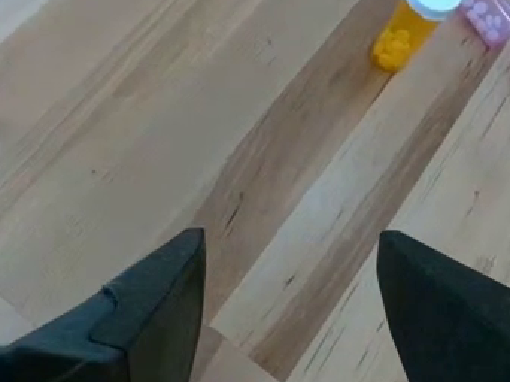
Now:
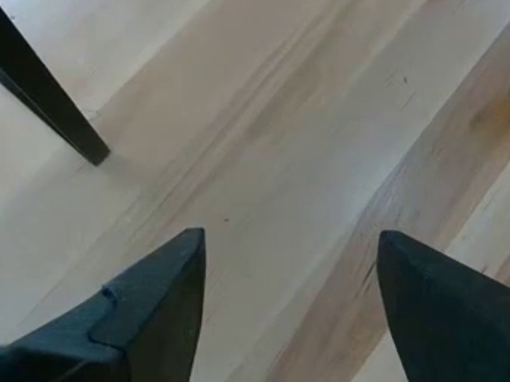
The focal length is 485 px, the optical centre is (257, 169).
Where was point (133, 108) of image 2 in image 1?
[4, 69]
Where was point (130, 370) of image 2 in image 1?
on the gripper
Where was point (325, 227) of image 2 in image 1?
[191, 176]
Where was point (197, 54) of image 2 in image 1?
[70, 19]
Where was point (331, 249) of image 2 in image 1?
[196, 197]
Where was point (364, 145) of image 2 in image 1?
[230, 101]
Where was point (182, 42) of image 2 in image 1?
[56, 8]
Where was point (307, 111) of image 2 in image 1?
[176, 70]
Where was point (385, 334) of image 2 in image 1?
[247, 273]
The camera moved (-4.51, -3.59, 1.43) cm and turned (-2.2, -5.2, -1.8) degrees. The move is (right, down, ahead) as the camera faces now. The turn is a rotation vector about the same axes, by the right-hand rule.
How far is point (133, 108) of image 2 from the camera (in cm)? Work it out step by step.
Same point in image 1: (4, 69)
Lens distortion: small
With the camera's turn undone = (4, 69) rotated by (2.2, 5.2, 1.8) degrees = (59, 47)
Disparity in x = 59 - 133 = -74 px
Pixels from centre = 59 - 257 = -198 px
Depth = (focal length · move right - pixels from centre · move ahead) / disparity = (485 · (-4.51) - (-198) · 1.43) / (-74) = (-2187.35 - (-283.14)) / (-74) = -1904.21 / (-74) = 25.7 cm
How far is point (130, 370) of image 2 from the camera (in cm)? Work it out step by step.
Same point in image 1: it moves with the camera, so can't triangulate
Estimated depth ≈ 5.6 cm
